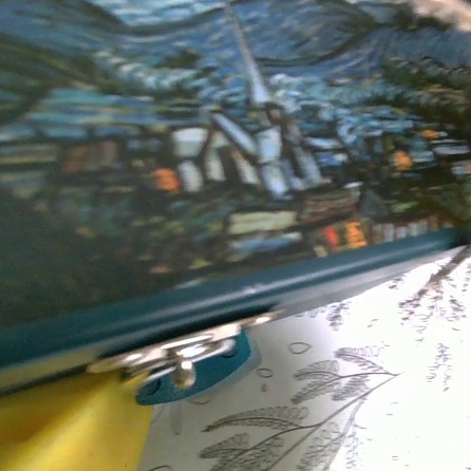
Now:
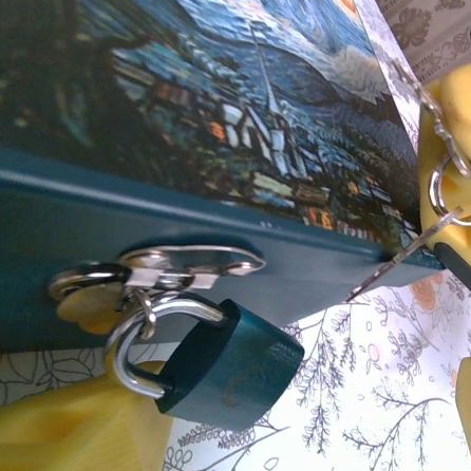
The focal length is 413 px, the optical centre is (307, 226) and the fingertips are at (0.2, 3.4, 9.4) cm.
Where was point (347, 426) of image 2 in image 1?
out of view
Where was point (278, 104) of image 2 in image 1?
[268, 85]
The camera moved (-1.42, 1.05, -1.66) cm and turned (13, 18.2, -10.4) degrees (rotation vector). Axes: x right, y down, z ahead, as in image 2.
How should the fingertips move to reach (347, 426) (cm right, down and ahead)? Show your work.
Match in image 1: out of view, so can't triangulate
Depth ≈ 16.6 cm
Right of the camera = (x − centre x) × depth ÷ focal length = (347 − 307) × 16.6 ÷ 413 = 1.6 cm
Down from the camera = (y − centre y) × depth ÷ focal length = (426 − 226) × 16.6 ÷ 413 = 8.0 cm
From the fingertips = (right, down, depth) − fingertips = (1.6, 8.0, 16.6) − (0.2, 3.4, 9.4) = (1.4, 4.6, 7.2) cm
Between the fingers? no
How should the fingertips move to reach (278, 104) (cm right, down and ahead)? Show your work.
Match in image 1: (268, 85)
Lens distortion: small
Corrected for the turn = (268, 85) rotated by (-13, -18.2, 10.4) degrees = (152, 161)
Disparity in x = 152 − 278 = -126 px
Pixels from centre = 152 − 307 = -155 px
Depth = (focal length × move right − pixels from centre × move ahead) ÷ disparity = (413 × (-1.42) − (-155) × (-1.66)) ÷ (-126) = (-586.46 − 257.3) ÷ (-126) = -843.76 ÷ (-126) = 6.7 cm
Right of the camera = (x − centre x) × depth ÷ focal length = (278 − 307) × 6.7 ÷ 413 = -0.5 cm
Down from the camera = (y − centre y) × depth ÷ focal length = (104 − 226) × 6.7 ÷ 413 = -2.0 cm
From the fingertips = (right, down, depth) − fingertips = (-0.5, -2.0, 6.7) − (0.2, 3.4, 9.4) = (-0.7, -5.4, -2.7) cm
Between the fingers? no
